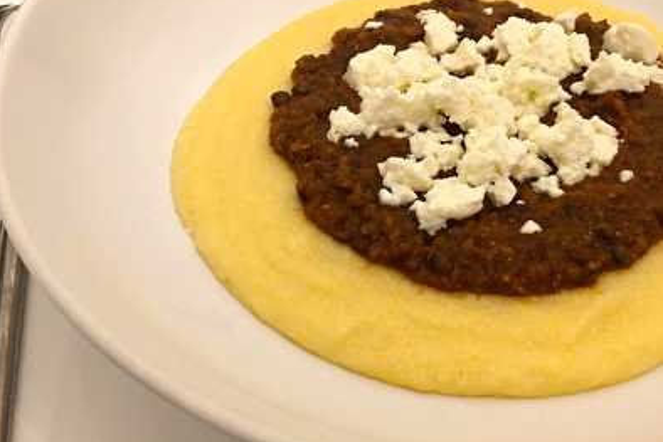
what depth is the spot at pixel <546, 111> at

395 mm

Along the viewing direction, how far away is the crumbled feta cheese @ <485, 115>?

385 mm

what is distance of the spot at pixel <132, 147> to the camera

412 mm

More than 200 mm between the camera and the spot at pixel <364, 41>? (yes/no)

yes

